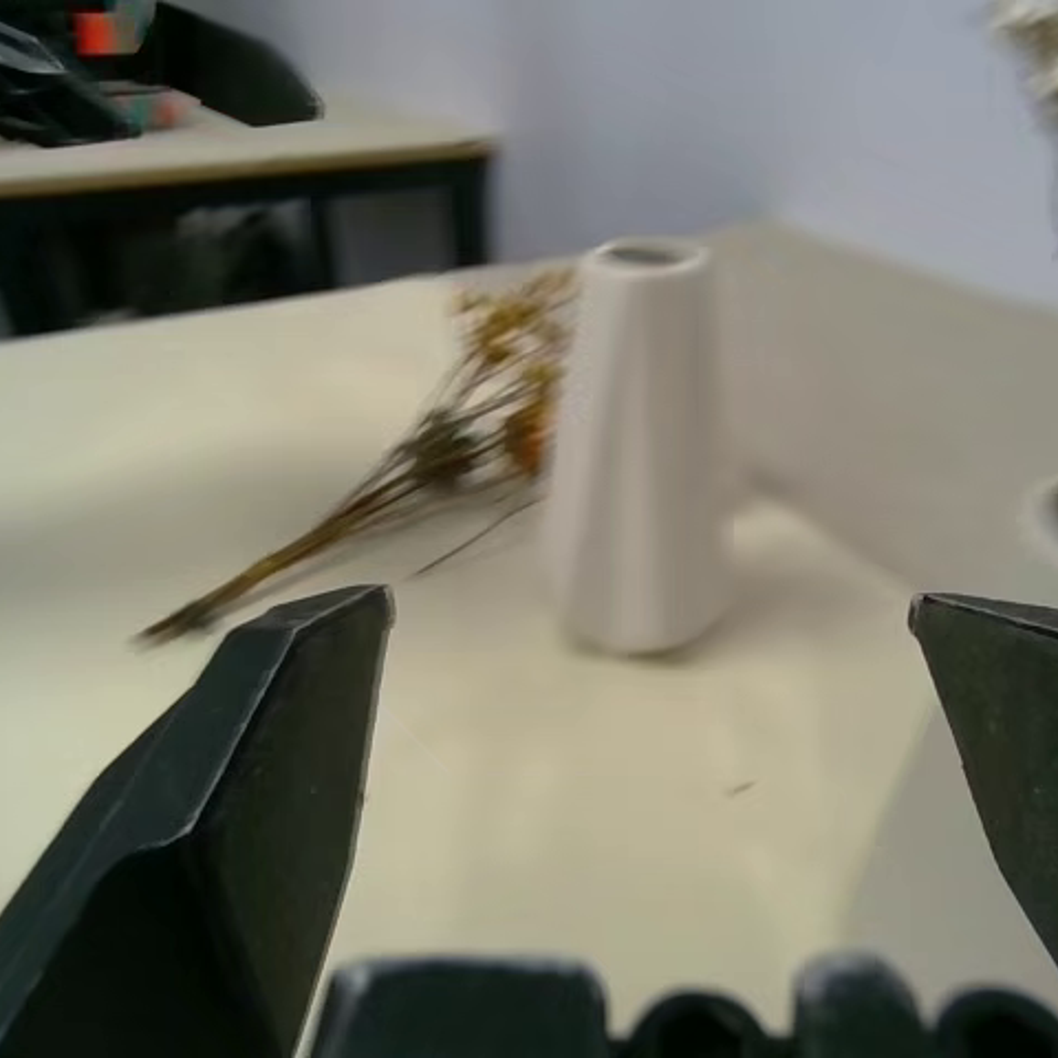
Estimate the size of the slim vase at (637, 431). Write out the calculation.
True span ≈ 14.7 cm
Edge pixels: (637, 241), (637, 653)
Apparent span = 653 - 241 = 412 px
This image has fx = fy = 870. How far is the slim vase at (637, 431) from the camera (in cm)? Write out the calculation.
Distance from the camera = focal length × true span / apparent span = 870 × 14.7 / 412 = 31.0 cm
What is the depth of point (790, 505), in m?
0.464
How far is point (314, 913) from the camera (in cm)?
7.5
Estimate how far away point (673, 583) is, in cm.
31.9
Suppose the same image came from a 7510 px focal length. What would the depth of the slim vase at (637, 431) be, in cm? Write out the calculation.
Distance from the camera = focal length × true span / apparent span = 7510 × 14.7 / 412 = 268.0 cm
